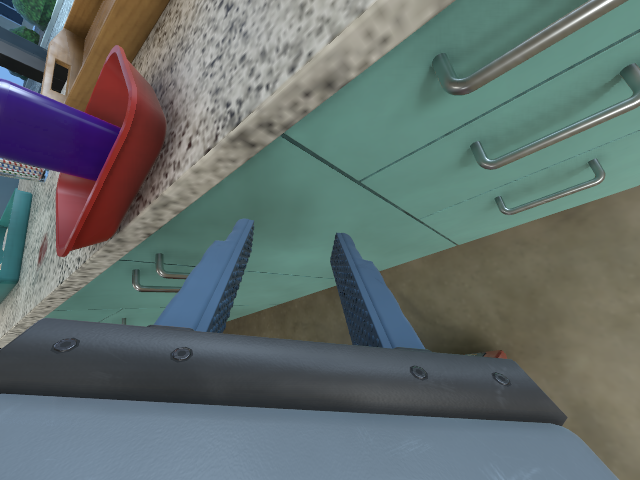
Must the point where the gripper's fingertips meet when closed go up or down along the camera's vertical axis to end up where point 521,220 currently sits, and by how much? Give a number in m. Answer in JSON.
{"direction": "up", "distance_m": 0.051}

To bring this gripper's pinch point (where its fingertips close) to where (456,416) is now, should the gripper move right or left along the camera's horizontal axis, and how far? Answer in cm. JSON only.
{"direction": "right", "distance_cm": 5.0}

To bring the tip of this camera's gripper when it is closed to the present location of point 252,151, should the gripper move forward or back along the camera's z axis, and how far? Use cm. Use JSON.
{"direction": "forward", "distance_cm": 4.8}

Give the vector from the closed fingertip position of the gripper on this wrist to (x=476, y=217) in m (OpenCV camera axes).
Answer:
(0.364, -0.051, 0.424)

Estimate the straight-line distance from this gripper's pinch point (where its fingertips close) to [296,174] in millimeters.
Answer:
153

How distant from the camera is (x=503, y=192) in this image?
52.2 cm

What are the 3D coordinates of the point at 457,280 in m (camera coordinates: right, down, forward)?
(0.449, 0.132, 0.935)

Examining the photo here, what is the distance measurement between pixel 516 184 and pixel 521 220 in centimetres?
29.0

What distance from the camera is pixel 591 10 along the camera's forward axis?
16.9 centimetres

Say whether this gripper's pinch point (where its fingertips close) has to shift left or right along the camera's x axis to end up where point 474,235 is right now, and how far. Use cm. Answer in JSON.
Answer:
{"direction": "right", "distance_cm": 43.9}

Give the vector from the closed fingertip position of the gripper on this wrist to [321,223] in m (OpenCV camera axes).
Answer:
(0.022, -0.030, 0.285)

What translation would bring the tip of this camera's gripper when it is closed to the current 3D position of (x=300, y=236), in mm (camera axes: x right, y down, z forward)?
(-17, -8, 324)

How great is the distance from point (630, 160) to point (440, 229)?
0.329 meters

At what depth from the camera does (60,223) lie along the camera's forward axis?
0.354m

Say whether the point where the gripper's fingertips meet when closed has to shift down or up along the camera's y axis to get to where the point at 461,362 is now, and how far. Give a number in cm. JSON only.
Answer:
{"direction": "down", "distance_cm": 3.4}

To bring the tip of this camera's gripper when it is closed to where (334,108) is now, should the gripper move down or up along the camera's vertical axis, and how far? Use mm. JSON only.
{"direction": "up", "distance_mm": 117}

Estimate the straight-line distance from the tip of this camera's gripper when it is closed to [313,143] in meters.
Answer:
0.131

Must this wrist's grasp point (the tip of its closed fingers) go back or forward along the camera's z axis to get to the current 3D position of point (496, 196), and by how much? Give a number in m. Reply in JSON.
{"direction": "forward", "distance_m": 0.327}

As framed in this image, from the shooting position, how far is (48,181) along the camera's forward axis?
26.92 inches

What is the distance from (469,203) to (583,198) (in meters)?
0.340
